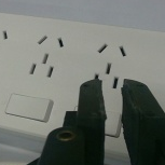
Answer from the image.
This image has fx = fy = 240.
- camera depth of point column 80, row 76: 0.152 m.
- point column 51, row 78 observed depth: 0.155 m.
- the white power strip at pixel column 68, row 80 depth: 0.153 m.
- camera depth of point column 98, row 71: 0.152 m.
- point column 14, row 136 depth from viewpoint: 0.163 m.
